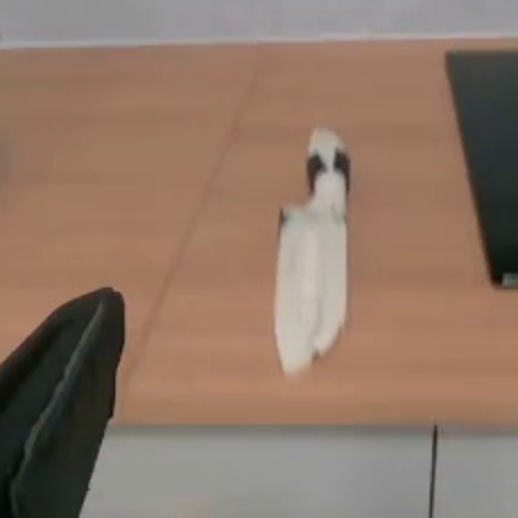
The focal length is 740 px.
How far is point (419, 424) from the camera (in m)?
0.375
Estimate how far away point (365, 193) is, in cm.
47.8
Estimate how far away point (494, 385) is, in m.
0.359
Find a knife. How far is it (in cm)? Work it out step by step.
Pixel: (313, 279)
Endpoints: (280, 250), (348, 252)
Span in the image = √((348 - 280)² + (252 - 250)²) = 68 px
Real span ≈ 3.8 cm
Distance from the camera = focal length · real span / span in the image = 740 · 3.8 / 68 = 41.4 cm
